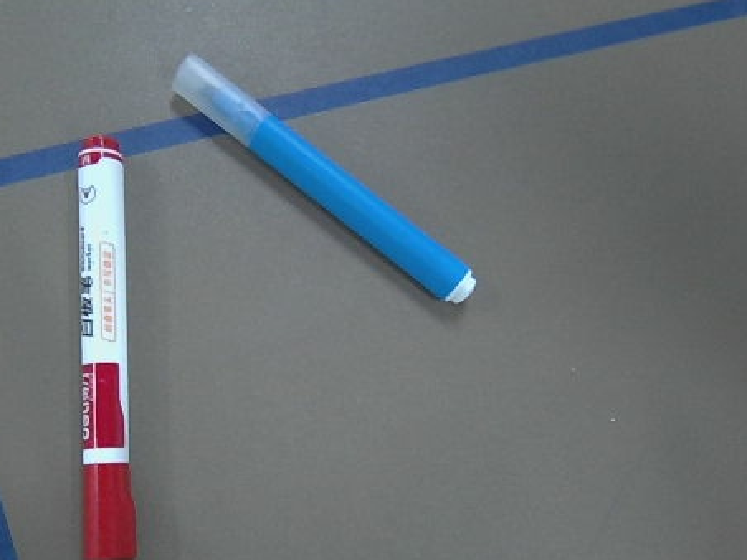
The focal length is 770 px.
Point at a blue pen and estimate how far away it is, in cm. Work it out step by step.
Location: (200, 85)
Endpoints: (180, 67), (468, 294)
Apparent size = √((468 − 180)² + (294 − 67)²) = 367 px
Actual size ≈ 13.3 cm
Depth = focal length × actual size / apparent size = 770 × 13.3 / 367 = 27.9 cm
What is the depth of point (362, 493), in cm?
27.5
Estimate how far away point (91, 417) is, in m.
0.251
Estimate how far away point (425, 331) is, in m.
0.290
